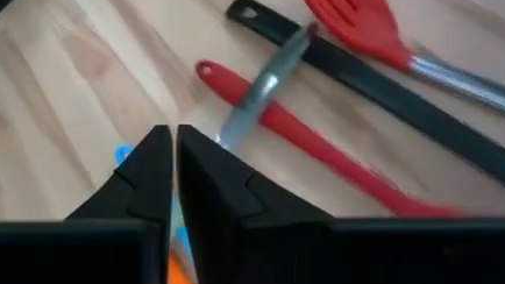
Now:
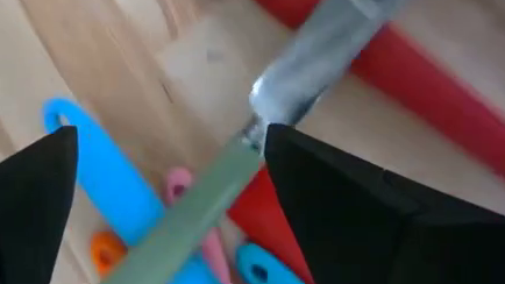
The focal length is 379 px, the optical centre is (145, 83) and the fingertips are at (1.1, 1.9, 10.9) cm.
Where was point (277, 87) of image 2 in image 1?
[230, 131]
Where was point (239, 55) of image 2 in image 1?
[215, 123]
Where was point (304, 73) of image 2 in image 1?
[238, 124]
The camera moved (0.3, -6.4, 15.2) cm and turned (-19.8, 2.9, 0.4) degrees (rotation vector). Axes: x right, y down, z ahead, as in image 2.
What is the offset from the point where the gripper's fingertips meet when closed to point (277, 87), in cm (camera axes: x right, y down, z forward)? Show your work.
Match in image 1: (230, 131)
Lens distortion: small
Without the rotation = (230, 131) rotated by (19.8, -2.9, -0.4) degrees = (211, -2)
Disparity in y = -2 - 87 = -89 px
Pixels from centre = -2 - 83 = -85 px
Depth = (focal length * move down - pixels from centre * move ahead) / disparity = (379 * (-6.4) - (-85) * 15.2) / (-89) = (-2425.6 - (-1292)) / (-89) = -1133.6 / (-89) = 12.7 cm
Right of the camera = (x - centre x) * depth / focal length = (277 - 145) * 12.7 / 379 = 4.4 cm
Down from the camera = (y - centre y) * depth / focal length = (87 - 83) * 12.7 / 379 = 0.1 cm
From the fingertips = (right, down, depth) - fingertips = (4.4, 0.1, 12.7) - (1.1, 1.9, 10.9) = (3.3, -1.8, 1.8) cm
Between the fingers? no
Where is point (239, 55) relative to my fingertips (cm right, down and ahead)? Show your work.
Match in image 1: (215, 123)
Lens distortion: small
Without the rotation = (215, 123) rotated by (19.8, -2.9, -0.4) degrees = (196, -10)
Disparity in y = -10 - 55 = -65 px
Pixels from centre = -10 - 83 = -93 px
Depth = (focal length * move down - pixels from centre * move ahead) / disparity = (379 * (-6.4) - (-93) * 15.2) / (-65) = (-2425.6 - (-1413.6)) / (-65) = -1012 / (-65) = 15.6 cm
Right of the camera = (x - centre x) * depth / focal length = (239 - 145) * 15.6 / 379 = 3.9 cm
Down from the camera = (y - centre y) * depth / focal length = (55 - 83) * 15.6 / 379 = -1.2 cm
From the fingertips = (right, down, depth) - fingertips = (3.9, -1.2, 15.6) - (1.1, 1.9, 10.9) = (2.8, -3.1, 4.7) cm
Between the fingers? no
